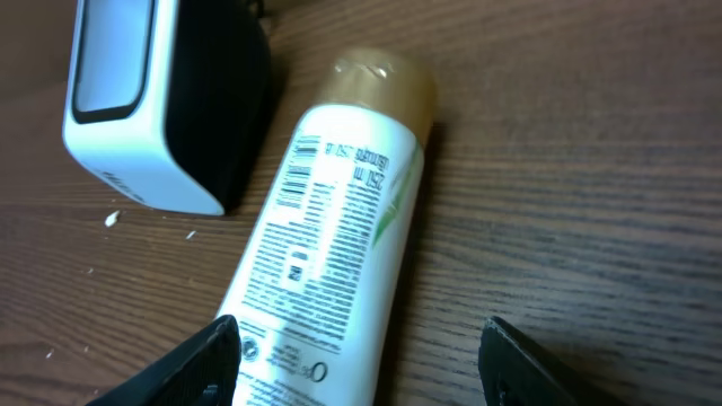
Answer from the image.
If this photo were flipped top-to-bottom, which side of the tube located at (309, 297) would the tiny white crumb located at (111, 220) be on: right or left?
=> left
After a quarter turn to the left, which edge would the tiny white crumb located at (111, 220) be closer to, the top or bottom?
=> bottom
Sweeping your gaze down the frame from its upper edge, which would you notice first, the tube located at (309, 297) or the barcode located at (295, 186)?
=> the barcode
